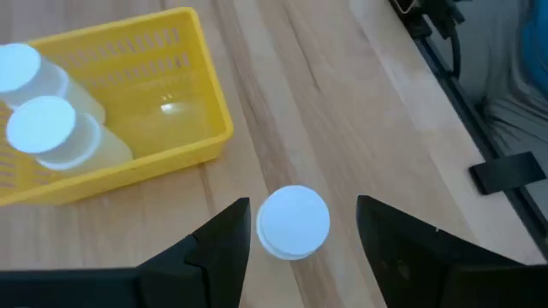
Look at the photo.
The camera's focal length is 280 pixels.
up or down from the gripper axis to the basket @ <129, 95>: up
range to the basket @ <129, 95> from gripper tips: 0.197 meters
